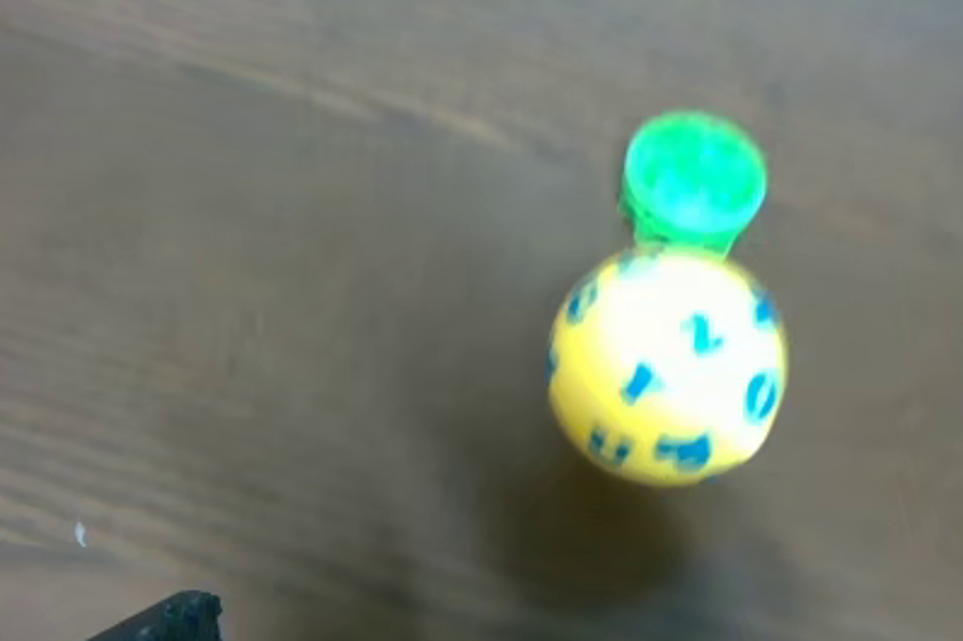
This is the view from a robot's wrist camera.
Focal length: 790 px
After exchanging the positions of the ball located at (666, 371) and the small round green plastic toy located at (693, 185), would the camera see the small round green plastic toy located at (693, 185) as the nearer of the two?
Yes.
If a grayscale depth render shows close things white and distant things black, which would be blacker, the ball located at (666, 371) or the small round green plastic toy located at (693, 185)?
The small round green plastic toy.
